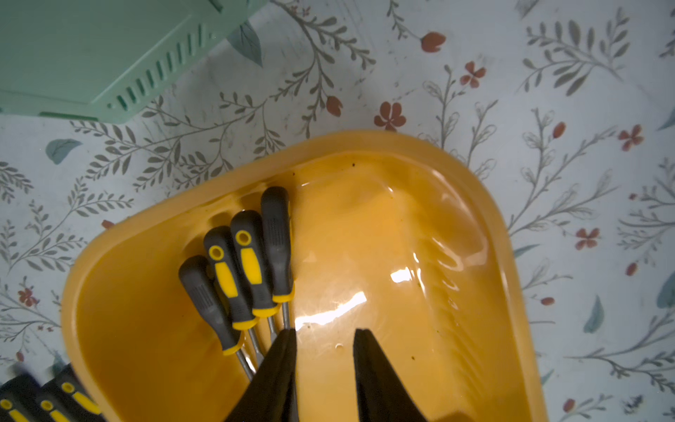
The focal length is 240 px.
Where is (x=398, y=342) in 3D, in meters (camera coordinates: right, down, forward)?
(0.049, 0.085, 0.160)

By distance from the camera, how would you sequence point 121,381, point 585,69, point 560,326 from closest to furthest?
point 121,381
point 585,69
point 560,326

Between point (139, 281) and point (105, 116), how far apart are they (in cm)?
8.1

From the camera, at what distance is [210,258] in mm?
137

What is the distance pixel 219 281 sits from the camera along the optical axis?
0.140 metres

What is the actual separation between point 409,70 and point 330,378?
0.628ft

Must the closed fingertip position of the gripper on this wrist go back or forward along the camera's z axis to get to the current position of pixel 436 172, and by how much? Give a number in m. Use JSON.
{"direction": "back", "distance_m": 0.025}

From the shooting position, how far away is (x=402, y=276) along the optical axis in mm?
149

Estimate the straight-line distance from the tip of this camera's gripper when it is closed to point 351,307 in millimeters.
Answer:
63

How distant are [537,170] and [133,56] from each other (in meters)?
0.208

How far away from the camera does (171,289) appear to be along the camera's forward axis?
0.435ft

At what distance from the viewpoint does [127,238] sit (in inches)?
3.19

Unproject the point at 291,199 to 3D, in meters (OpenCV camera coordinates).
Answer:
(-0.020, -0.004, 0.138)

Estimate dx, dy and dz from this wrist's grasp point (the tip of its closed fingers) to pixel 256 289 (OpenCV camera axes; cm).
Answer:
(-4.2, -0.6, 4.4)

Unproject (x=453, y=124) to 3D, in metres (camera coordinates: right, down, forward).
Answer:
(0.070, -0.042, 0.130)

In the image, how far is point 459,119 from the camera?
129 millimetres

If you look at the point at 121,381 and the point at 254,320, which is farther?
the point at 254,320

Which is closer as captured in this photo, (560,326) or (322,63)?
(322,63)

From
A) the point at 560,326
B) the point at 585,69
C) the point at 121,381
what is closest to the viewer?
the point at 121,381

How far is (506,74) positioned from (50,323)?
0.331 m

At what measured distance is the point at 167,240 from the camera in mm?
126

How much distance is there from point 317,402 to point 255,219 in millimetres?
139

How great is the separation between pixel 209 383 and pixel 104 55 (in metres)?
0.162

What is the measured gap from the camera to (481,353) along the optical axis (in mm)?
118

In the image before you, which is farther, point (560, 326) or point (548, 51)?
point (560, 326)

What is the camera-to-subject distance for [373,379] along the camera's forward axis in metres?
0.066

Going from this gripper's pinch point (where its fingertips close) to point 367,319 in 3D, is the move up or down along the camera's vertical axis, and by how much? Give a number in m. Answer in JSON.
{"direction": "down", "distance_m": 0.019}
